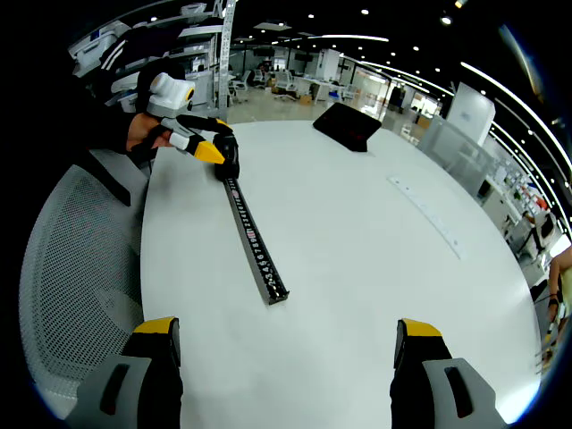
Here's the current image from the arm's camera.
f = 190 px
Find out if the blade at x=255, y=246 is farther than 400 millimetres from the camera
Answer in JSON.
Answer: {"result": false}
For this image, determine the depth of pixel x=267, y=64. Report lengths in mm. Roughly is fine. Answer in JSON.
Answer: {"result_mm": 4027}
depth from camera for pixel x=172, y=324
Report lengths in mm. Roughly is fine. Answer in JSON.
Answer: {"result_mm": 90}
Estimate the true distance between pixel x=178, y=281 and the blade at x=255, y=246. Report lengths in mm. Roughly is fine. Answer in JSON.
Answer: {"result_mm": 118}
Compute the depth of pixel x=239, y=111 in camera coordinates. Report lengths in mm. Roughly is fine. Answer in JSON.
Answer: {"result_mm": 2714}
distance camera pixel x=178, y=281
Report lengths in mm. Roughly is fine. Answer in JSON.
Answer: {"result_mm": 214}
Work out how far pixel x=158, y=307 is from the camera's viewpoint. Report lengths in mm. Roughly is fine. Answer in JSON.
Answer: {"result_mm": 184}
